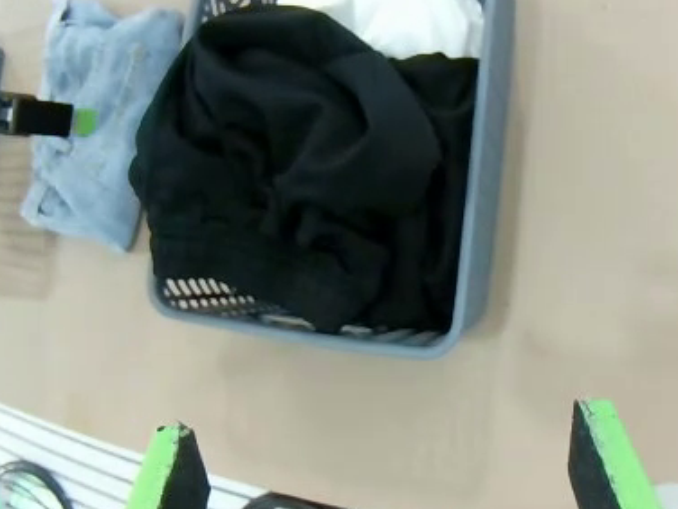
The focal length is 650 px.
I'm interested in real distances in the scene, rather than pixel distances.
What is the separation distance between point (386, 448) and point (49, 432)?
1.847 ft

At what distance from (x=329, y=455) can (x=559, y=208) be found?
27.0cm

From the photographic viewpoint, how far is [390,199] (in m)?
0.357

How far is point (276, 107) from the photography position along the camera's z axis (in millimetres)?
346

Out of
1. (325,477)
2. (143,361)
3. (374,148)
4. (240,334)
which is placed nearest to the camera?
(374,148)

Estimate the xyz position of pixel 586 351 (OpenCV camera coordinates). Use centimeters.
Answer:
(17.9, 7.1, 44.9)

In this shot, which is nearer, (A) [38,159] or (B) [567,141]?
(B) [567,141]

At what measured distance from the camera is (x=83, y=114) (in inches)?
20.86

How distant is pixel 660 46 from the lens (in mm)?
439

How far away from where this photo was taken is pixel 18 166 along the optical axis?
0.693 meters

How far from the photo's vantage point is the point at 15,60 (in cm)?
71.5

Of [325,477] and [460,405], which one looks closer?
[460,405]

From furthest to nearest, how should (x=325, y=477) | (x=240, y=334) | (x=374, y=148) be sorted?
(x=240, y=334)
(x=325, y=477)
(x=374, y=148)

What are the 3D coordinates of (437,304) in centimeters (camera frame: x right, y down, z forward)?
(6.4, 3.2, 42.3)

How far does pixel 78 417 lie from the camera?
63.4cm

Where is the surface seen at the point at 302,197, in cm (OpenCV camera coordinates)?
(-2.0, -3.0, 35.2)

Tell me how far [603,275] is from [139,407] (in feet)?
1.423

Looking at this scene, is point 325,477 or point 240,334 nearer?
point 325,477

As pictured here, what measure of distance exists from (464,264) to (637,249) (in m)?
0.166

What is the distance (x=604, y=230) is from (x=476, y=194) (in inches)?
5.65

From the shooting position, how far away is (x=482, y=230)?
0.405m

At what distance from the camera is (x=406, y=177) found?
1.158ft

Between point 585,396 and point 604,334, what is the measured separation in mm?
48
